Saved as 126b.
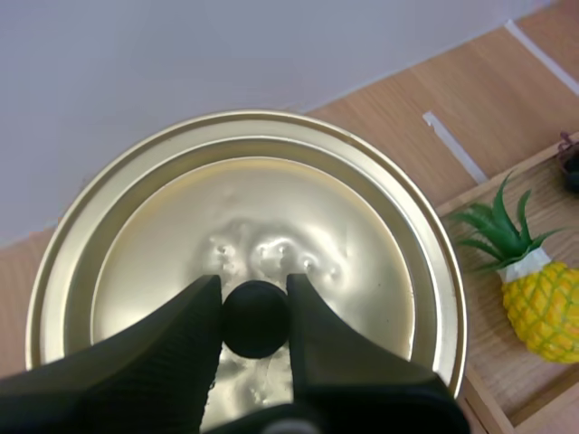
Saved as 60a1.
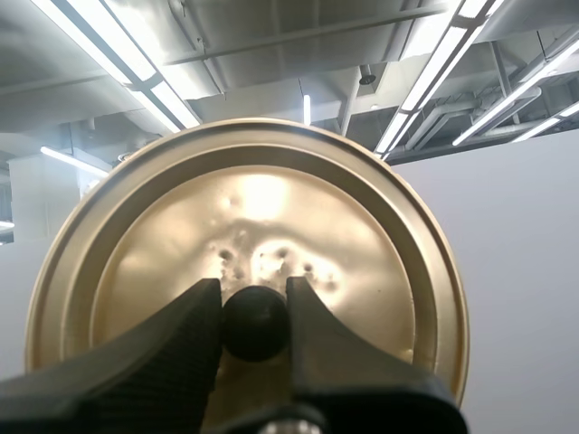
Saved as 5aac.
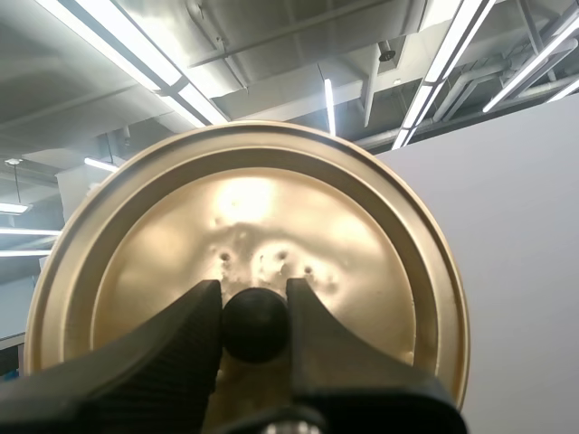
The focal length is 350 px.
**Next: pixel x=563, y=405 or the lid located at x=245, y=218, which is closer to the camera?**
the lid located at x=245, y=218

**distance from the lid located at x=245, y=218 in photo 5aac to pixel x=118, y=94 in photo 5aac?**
2761 millimetres

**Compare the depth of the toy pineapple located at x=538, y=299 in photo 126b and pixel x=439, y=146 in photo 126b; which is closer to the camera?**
the toy pineapple located at x=538, y=299 in photo 126b

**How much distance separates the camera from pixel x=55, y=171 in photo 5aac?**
3766 millimetres

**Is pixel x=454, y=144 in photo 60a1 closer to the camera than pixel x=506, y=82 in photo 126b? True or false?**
false

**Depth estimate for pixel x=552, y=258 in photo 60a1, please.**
441 millimetres

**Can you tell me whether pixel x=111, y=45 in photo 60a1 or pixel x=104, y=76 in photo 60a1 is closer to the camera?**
pixel x=111, y=45 in photo 60a1

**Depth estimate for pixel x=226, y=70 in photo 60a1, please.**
2297 millimetres

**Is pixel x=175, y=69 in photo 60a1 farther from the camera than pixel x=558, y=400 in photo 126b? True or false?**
true

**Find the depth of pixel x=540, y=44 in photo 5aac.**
3176 millimetres

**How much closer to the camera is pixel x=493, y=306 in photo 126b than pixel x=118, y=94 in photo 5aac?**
2190 millimetres

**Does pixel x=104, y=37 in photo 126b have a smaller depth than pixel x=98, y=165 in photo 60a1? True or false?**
true

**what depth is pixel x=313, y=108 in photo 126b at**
351 millimetres

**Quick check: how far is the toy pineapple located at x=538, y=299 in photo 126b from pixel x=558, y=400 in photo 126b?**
75 millimetres

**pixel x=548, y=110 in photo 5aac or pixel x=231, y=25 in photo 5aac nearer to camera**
pixel x=548, y=110 in photo 5aac

